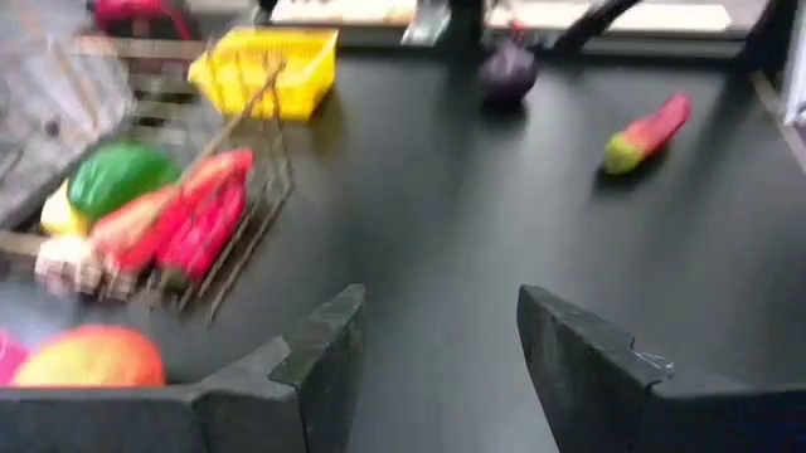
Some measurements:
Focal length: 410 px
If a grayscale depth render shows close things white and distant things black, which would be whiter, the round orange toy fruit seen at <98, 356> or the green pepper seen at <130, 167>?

The round orange toy fruit.

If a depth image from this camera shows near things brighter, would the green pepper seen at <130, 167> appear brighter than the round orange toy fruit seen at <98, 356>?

No.

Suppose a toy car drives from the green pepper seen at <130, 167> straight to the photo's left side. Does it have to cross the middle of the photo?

No.

